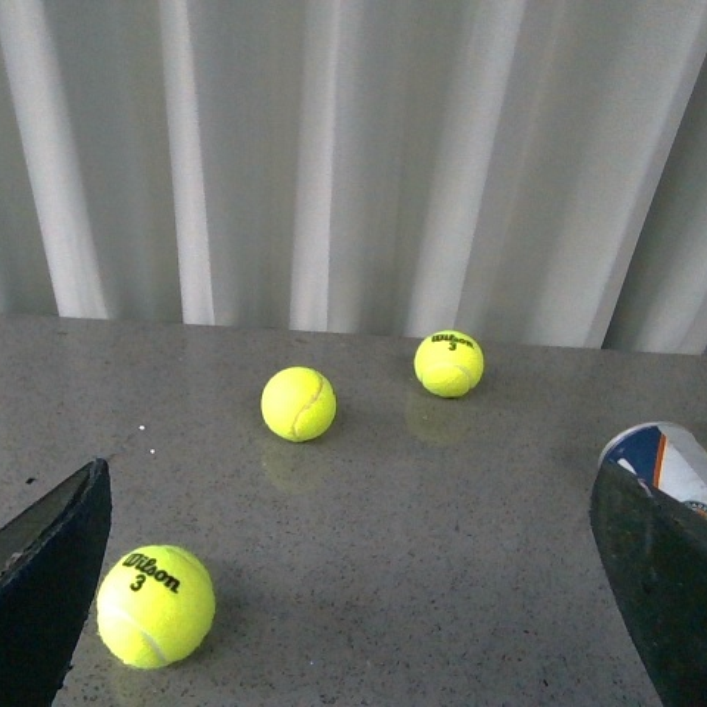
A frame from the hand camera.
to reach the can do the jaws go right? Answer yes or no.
Yes
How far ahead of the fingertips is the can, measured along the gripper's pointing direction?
Roughly 237mm.
